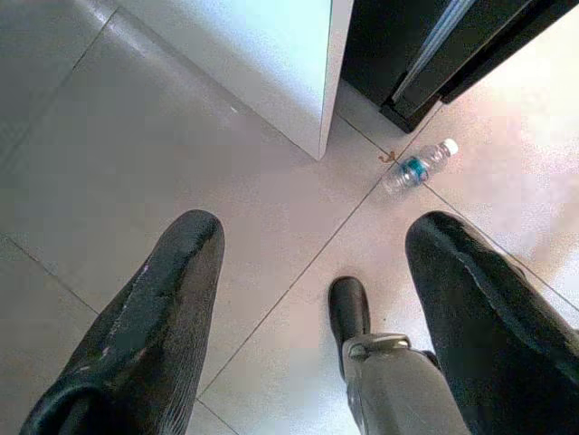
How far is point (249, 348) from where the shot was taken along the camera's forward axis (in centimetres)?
66.6

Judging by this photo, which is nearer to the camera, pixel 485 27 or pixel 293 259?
pixel 485 27

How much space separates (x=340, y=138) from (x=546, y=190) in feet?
1.21

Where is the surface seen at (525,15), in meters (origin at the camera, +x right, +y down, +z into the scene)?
(0.207, -0.178, 0.329)

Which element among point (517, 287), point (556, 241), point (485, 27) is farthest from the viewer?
point (556, 241)

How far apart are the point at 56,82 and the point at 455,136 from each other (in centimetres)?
76.1

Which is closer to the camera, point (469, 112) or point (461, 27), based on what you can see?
point (461, 27)

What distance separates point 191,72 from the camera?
2.233ft

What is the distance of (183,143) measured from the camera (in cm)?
68.7

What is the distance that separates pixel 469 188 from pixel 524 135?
13.2 cm

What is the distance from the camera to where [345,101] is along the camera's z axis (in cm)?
66.3

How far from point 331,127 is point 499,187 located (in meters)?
0.31

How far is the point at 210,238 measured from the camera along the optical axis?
91 millimetres

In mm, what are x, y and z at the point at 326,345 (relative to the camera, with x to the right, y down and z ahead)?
(60, 230, 658)

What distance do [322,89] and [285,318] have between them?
0.48 meters

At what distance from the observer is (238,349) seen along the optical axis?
26.28 inches

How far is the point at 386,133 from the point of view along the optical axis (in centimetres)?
65.7

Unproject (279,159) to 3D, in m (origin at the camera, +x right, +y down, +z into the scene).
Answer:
(-0.024, -0.103, 0.670)

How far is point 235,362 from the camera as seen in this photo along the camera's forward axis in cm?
66.7

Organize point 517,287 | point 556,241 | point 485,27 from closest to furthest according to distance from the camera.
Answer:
point 517,287
point 485,27
point 556,241

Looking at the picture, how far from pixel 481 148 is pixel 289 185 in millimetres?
343

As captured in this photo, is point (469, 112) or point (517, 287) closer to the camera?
point (517, 287)

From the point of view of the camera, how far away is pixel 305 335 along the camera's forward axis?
26.02 inches
